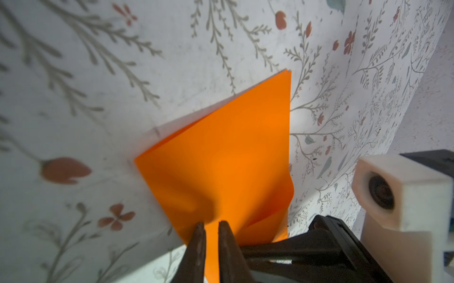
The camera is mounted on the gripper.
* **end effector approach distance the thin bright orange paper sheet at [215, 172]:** 0.008 meters
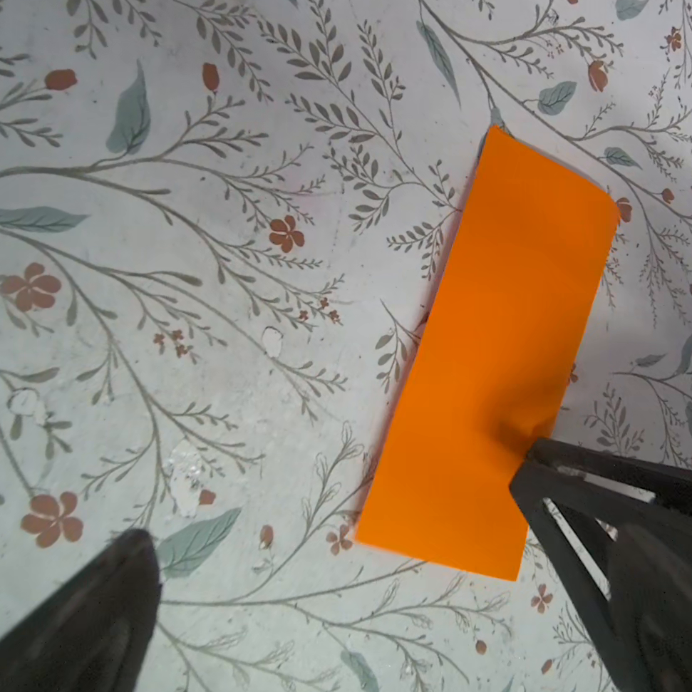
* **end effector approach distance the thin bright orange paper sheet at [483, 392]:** 0.129 meters
